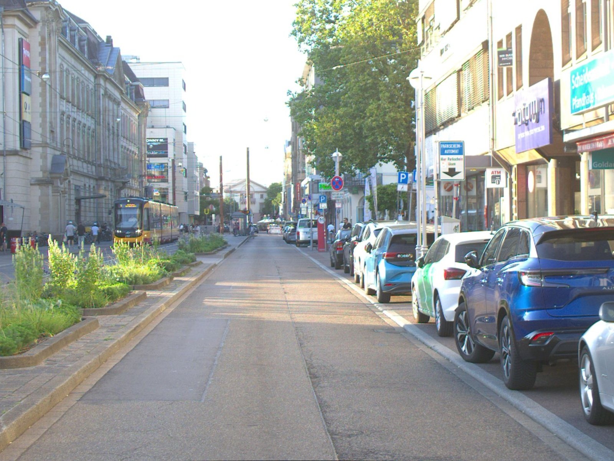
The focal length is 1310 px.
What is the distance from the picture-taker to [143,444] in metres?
9.46

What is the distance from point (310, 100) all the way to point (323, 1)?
584cm

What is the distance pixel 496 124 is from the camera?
132 feet

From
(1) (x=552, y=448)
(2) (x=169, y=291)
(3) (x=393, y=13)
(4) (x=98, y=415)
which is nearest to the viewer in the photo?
(1) (x=552, y=448)

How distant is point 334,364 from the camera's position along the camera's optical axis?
602 inches

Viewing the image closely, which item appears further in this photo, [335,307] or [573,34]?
[573,34]

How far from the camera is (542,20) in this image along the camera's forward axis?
33.1 meters

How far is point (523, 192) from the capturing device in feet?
127

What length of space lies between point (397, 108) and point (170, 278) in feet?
121

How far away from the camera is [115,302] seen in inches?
864

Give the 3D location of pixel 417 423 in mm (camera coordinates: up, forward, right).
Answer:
(-1536, 10581, 889)

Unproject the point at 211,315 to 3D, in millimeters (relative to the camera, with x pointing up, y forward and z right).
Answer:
(-1487, 23164, -1679)

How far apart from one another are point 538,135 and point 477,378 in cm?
1916

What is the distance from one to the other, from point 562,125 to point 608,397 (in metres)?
20.8

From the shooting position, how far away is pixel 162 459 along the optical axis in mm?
8878

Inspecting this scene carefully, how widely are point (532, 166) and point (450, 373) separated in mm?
24260

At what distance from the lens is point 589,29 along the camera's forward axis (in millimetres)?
28439

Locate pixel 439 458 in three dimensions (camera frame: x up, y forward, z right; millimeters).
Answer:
(-1546, 9014, 904)

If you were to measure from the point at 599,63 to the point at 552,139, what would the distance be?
354 cm

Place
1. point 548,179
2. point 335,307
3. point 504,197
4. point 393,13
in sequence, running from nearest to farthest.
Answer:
point 335,307, point 548,179, point 504,197, point 393,13

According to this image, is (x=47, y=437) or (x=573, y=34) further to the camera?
(x=573, y=34)

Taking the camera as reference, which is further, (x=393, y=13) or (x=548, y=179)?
(x=393, y=13)

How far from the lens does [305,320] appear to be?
22.3m
